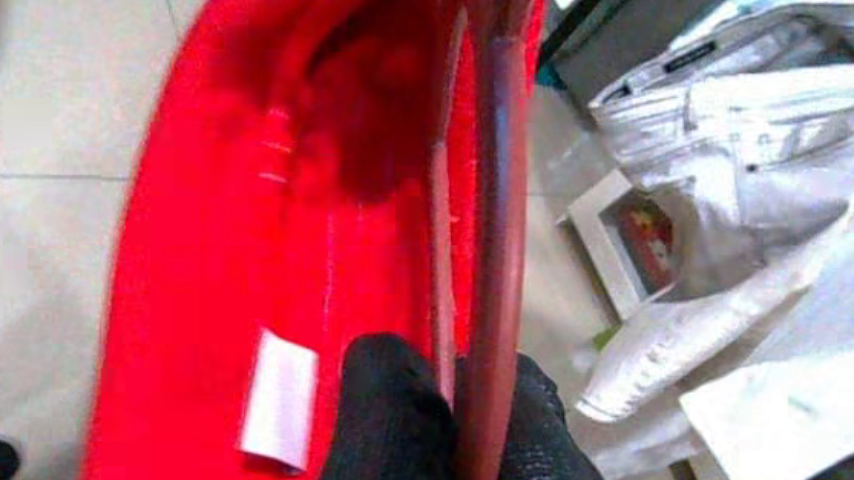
The estimated length of the white label seen at (284,379) is 1 inch.
Relative to the camera, the white label seen at (284,379) sits at a depth of 6 inches.
The camera's distance to the red cloth seen at (278,212) comes out to 7 inches.
